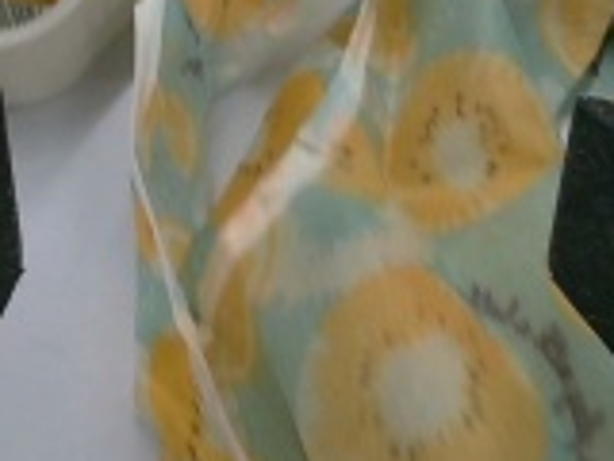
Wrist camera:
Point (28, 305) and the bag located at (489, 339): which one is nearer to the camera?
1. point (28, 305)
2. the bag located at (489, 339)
2
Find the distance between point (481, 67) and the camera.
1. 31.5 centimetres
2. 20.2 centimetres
2
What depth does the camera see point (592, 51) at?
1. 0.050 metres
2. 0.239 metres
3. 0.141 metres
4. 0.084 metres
2
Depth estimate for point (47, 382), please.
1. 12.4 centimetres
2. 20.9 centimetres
2
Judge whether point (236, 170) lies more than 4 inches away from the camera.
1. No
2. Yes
2
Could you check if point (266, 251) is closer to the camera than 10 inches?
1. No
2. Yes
2
